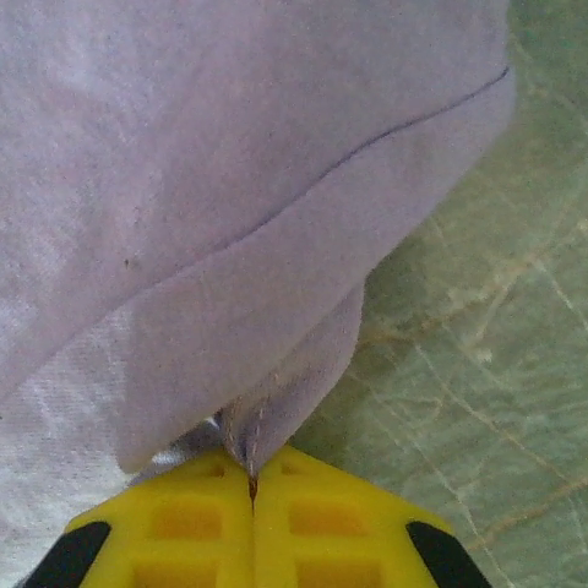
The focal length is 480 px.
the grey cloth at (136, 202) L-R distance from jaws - left 0.8 inches
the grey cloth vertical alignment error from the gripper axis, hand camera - up 2.0 inches
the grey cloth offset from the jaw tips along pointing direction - 0.2 inches
